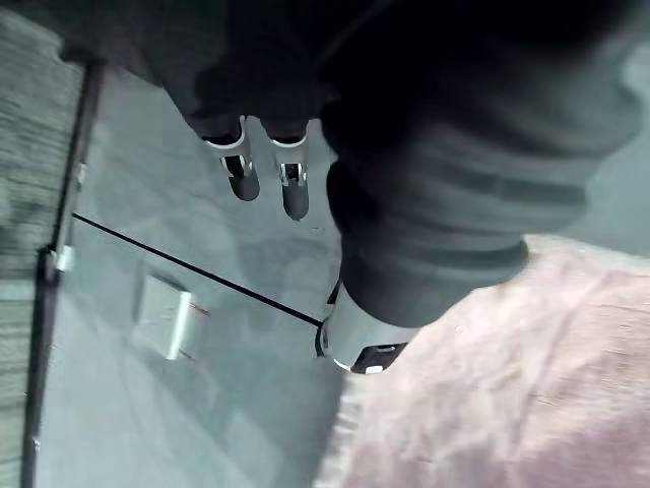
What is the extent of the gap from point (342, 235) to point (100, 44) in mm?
76

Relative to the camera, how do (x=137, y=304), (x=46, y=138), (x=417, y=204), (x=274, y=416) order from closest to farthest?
(x=417, y=204)
(x=274, y=416)
(x=137, y=304)
(x=46, y=138)

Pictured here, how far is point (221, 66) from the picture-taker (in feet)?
0.267

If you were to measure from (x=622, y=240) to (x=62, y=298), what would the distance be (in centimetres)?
66.9

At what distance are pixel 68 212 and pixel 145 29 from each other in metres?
0.582

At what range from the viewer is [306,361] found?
259 millimetres

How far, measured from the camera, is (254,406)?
0.923 feet

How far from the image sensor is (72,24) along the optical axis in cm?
7.0

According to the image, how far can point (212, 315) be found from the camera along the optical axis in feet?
1.049

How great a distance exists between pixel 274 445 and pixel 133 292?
265mm

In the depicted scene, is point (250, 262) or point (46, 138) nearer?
point (250, 262)

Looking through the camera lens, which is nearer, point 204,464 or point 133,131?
point 204,464

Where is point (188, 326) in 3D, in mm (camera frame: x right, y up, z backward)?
(-156, -78, -337)

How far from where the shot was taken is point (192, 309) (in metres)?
0.337

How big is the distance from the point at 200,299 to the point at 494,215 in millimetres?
328

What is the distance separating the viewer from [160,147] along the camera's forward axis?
0.393 metres

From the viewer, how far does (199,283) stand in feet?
1.099

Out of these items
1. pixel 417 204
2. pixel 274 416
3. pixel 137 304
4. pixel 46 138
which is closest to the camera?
pixel 417 204

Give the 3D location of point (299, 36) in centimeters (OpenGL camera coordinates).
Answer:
(-0.7, 4.4, -6.2)

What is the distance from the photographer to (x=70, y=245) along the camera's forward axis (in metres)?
0.490

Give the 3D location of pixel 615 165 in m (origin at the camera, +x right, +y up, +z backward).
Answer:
(0.155, 0.049, -0.166)

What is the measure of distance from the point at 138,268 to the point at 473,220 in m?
0.429

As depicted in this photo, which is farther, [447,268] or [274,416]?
[274,416]
